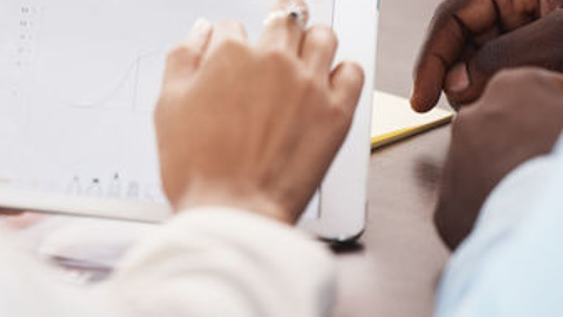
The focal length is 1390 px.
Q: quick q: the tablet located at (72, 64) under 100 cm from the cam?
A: Yes
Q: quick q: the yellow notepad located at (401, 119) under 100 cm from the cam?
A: Yes
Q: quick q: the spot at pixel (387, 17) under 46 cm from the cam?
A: No
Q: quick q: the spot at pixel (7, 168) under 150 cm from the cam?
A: Yes
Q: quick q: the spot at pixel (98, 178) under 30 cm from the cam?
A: No
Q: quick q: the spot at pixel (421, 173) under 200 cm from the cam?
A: Yes
